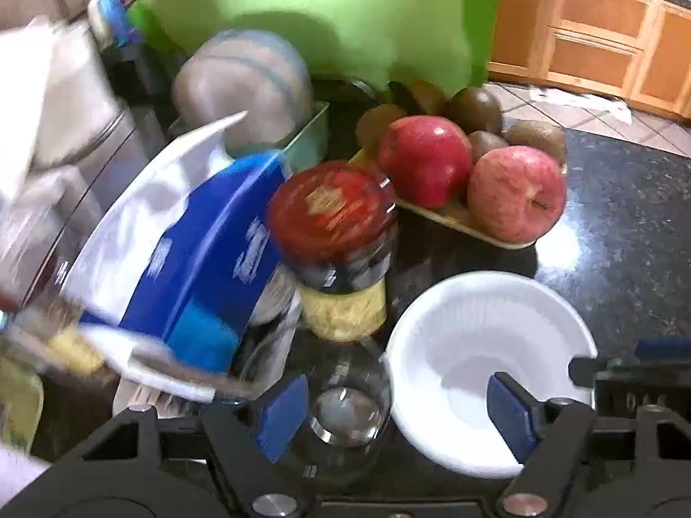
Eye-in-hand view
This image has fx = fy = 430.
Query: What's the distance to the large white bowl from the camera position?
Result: 26.4 cm.
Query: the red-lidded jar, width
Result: 5.5 cm.
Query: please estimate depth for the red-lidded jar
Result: 19.6 cm.
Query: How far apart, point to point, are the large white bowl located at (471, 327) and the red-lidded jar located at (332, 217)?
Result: 11.8 cm.
